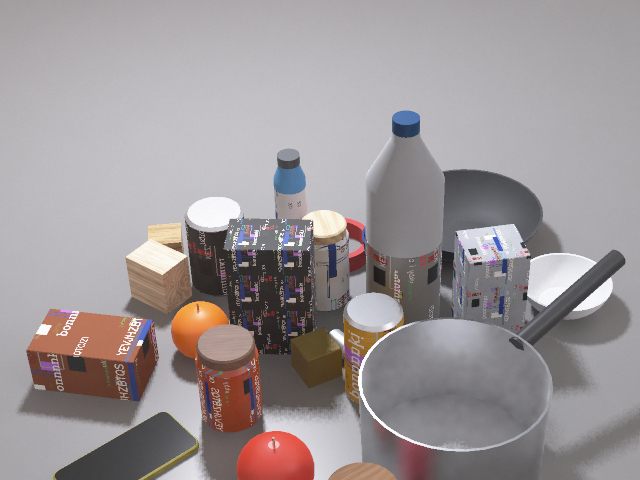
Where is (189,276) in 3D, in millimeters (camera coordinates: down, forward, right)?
(46, 1532, -166)

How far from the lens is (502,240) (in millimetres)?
1406

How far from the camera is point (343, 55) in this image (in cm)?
205.9

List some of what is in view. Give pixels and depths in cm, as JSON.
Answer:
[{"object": "bottle", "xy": [405, 222], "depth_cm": 132.0}, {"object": "box", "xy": [93, 354], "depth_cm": 137.4}]

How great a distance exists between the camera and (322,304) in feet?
4.936

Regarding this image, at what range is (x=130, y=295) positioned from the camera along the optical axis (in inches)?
61.25

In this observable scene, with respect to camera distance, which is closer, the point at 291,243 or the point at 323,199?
the point at 291,243

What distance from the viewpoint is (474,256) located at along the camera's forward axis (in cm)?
138.3

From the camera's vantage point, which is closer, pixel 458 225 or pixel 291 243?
pixel 291 243

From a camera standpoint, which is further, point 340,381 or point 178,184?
point 178,184

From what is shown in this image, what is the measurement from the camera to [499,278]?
1.394m

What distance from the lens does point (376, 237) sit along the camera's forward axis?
135.0 cm

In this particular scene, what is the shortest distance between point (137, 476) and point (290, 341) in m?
0.242

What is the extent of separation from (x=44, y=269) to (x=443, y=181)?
1.911 ft

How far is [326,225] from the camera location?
1462mm

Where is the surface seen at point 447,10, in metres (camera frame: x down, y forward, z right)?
(-0.415, 2.185, 0.231)

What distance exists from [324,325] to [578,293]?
0.329 m

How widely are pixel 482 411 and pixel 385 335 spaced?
15.6 cm
